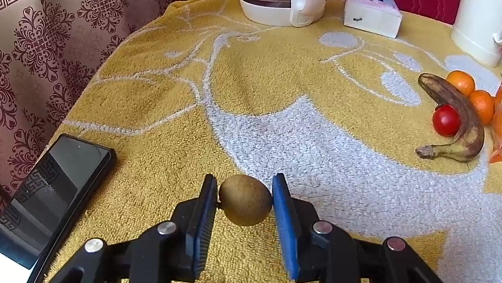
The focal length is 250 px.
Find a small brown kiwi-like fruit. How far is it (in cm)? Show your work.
Position in the image: (245, 199)
Opposite edges: (220, 185), (266, 215)
Apparent span = √((266 - 220)² + (215 - 185)²) = 55 px
Real span ≈ 2.7 cm
Depth = focal length · real span / apparent span = 250 · 2.7 / 55 = 12.3 cm
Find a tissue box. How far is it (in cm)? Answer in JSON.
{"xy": [372, 10], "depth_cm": 31.1}
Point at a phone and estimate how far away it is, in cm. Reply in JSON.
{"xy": [81, 174], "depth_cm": 15.0}
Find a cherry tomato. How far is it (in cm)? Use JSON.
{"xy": [445, 120], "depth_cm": 16.7}
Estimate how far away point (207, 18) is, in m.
0.376
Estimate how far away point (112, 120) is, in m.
0.207
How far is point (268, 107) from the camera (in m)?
0.216
